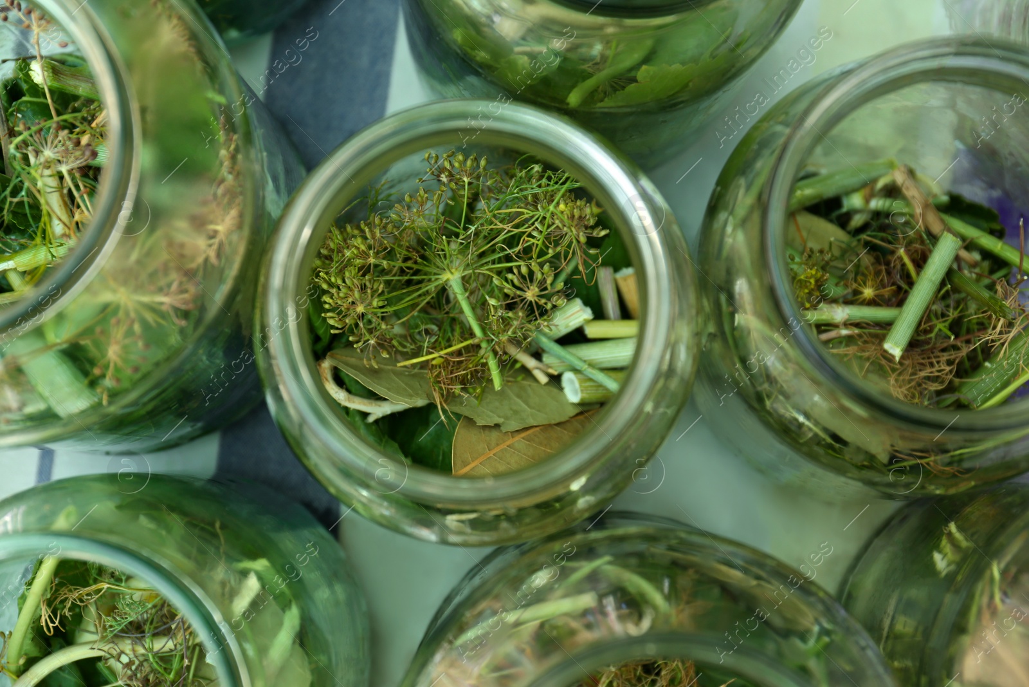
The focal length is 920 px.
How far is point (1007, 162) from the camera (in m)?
0.254
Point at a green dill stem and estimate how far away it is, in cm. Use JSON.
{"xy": [922, 295], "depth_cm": 23.5}
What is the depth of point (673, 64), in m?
0.211
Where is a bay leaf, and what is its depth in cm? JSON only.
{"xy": [509, 446], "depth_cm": 21.8}
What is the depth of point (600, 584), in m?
0.215
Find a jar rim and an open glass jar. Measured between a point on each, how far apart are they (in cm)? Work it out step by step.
Jar rim: at (378, 161), depth: about 20.9 cm
Open glass jar: at (471, 492), depth: about 19.3 cm
Difference in the image plane: about 7.6 cm
Depth difference = 20.9 - 19.3 = 1.6 cm
Straight-line distance = sqrt(difference in the image plane^2 + depth difference^2) = sqrt(7.6^2 + 1.6^2) = 7.8 cm
